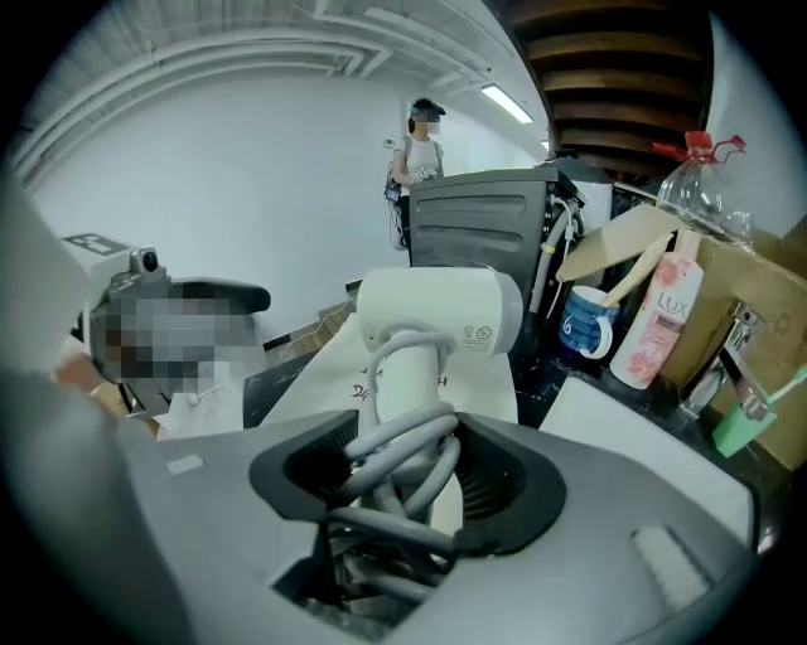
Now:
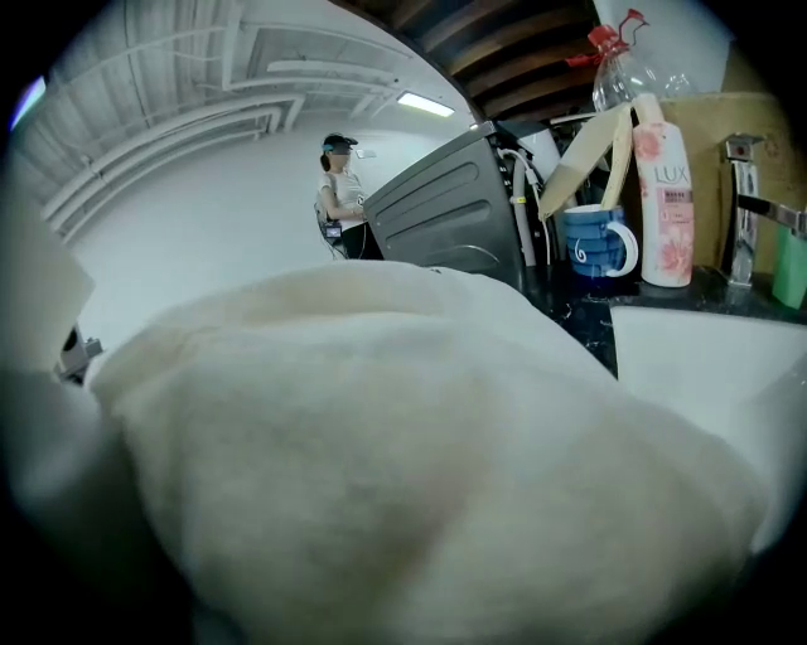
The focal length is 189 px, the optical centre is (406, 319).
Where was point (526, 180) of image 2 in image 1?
[563, 234]
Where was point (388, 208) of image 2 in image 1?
[432, 200]
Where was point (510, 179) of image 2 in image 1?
[549, 226]
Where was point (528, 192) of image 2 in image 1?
[561, 244]
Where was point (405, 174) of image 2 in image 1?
[460, 178]
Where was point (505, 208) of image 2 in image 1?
[533, 250]
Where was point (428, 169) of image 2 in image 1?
[482, 184]
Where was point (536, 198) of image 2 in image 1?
[564, 253]
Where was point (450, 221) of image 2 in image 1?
[483, 238]
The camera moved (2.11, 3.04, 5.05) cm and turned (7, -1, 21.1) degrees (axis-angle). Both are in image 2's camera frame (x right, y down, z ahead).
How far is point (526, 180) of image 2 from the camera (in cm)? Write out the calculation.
Match in image 1: (563, 234)
Lens distortion: too large to triangulate
Depth: about 32.7 cm
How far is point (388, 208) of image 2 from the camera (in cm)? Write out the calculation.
Match in image 1: (432, 200)
Lens distortion: too large to triangulate
Depth: about 57.8 cm
